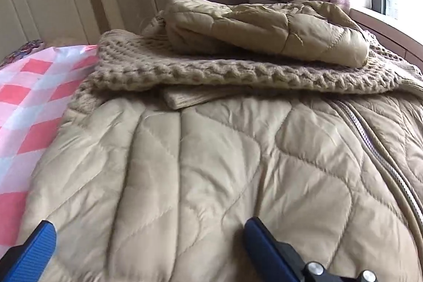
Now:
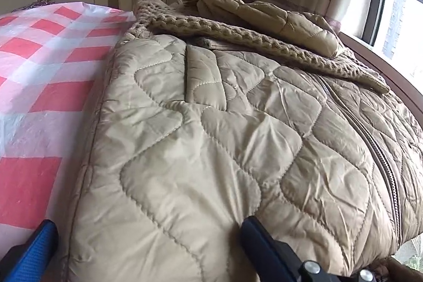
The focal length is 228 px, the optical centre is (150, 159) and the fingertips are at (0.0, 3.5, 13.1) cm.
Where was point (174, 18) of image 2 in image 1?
[121, 71]
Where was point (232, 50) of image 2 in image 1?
[212, 100]
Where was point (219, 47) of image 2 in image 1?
[191, 101]
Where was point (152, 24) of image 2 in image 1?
[95, 87]
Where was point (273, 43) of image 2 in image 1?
[274, 73]
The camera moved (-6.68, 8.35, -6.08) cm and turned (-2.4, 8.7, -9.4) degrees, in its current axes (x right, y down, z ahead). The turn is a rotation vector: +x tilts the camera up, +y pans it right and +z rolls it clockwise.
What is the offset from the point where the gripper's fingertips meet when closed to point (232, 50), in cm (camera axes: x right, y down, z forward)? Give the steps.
In image 1: (212, 100)
Lens distortion: too large to triangulate
Estimated depth ≈ 23.4 cm
Right of the camera ≈ 9.7 cm
Down from the camera ≈ -13.0 cm
Offset = (right, down, depth) - fingertips = (9.7, -13.0, 23.4) - (0.0, 3.5, 13.1) = (9.7, -16.5, 10.3) cm
Between the fingers? no
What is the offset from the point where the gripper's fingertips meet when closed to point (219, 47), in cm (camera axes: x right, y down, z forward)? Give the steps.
In image 1: (191, 101)
Lens distortion: too large to triangulate
Estimated depth ≈ 23.2 cm
Right of the camera ≈ 8.0 cm
Down from the camera ≈ -13.1 cm
Offset = (right, down, depth) - fingertips = (8.0, -13.1, 23.2) - (0.0, 3.5, 13.1) = (8.0, -16.6, 10.1) cm
Between the fingers? no
